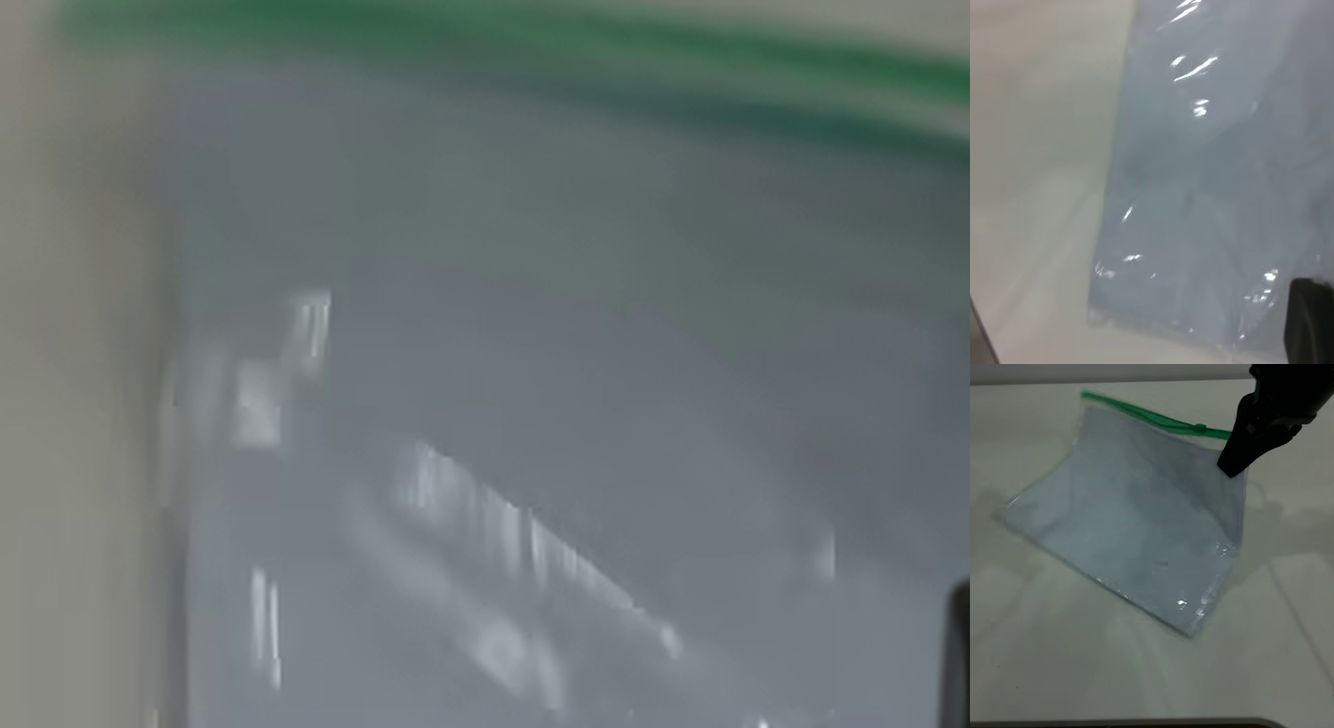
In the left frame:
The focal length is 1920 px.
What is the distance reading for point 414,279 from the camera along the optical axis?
0.428 metres

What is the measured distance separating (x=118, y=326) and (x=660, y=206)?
122mm

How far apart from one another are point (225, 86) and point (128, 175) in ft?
0.100

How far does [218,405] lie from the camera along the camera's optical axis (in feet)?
1.364

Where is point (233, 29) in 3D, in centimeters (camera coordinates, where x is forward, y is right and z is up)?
(45.0, -5.8, 7.7)

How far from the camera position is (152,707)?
0.400 m

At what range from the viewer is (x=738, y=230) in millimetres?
439

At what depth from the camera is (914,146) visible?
1.474ft

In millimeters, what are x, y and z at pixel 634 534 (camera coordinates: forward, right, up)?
(411, 32, -36)

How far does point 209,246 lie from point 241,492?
0.057m

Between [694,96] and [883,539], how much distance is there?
0.114 metres

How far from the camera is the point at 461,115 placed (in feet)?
1.462

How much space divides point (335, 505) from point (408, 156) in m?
0.084

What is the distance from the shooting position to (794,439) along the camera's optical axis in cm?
42.2

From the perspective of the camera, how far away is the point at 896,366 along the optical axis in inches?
16.96

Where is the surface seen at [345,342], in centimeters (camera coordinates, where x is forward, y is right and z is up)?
(42.1, -3.0, 0.5)

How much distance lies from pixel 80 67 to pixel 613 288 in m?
0.130

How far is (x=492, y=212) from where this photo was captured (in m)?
0.436
